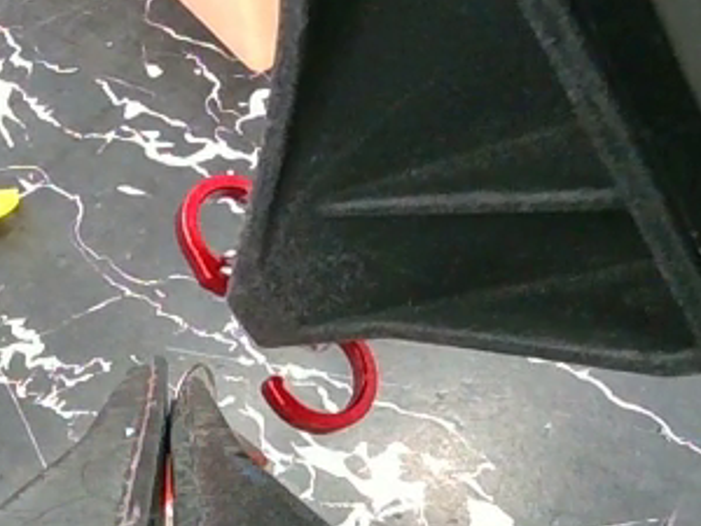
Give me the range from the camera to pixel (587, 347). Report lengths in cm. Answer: 11.3 cm.
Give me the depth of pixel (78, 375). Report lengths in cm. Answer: 29.7 cm.
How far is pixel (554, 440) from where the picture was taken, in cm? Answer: 28.7 cm.
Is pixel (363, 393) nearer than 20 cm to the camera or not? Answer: Yes.
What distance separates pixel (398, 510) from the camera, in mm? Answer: 276 mm.
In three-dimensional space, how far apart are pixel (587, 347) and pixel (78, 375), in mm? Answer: 220 mm.
